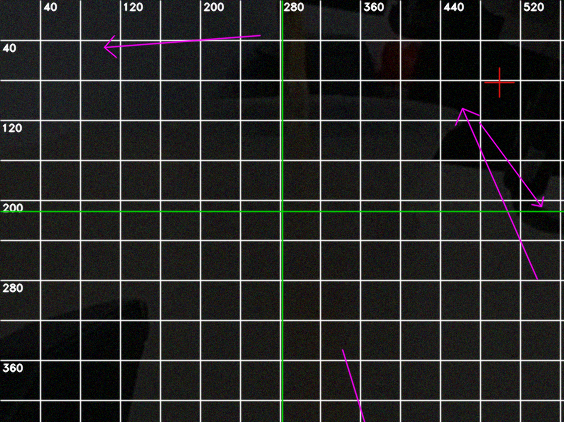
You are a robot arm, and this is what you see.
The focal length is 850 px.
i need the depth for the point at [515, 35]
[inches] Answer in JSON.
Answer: {"result_in": 7.4}
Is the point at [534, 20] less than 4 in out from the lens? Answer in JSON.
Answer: {"result": false}
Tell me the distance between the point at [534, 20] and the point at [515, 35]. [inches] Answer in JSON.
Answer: {"result_in": 0.2}
